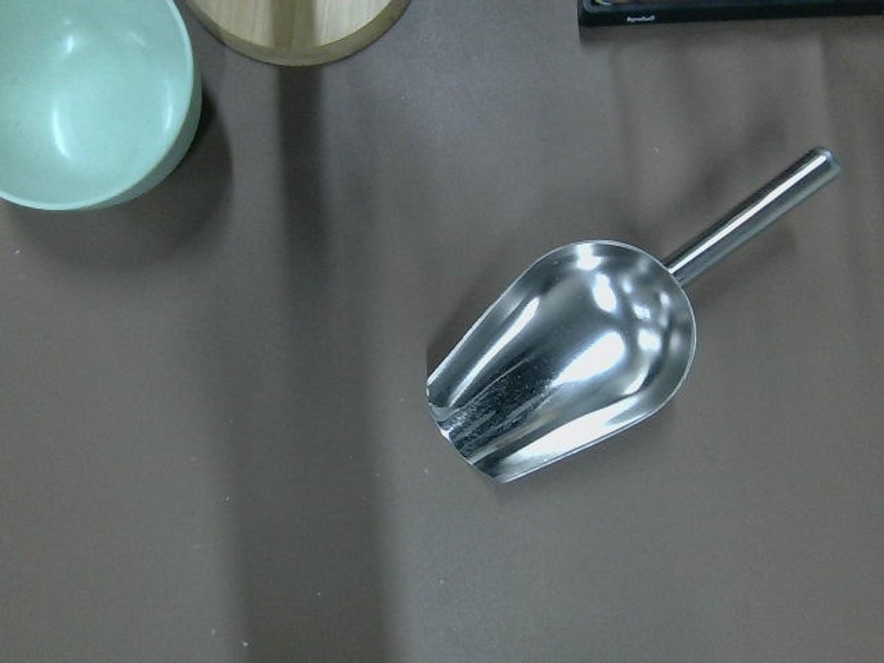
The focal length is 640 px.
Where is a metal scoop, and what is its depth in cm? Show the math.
Pixel: (582, 351)
Endpoints: (611, 242), (682, 383)
Span in pixels = sqrt((682 - 611)^2 + (383 - 242)^2) = 158 px
True span: about 7.9 cm
Distance from the camera = focal length * true span / span in pixels = 640 * 7.9 / 158 = 32.0 cm
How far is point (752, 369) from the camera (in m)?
0.36
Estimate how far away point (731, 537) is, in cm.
35.7
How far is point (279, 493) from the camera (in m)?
0.36
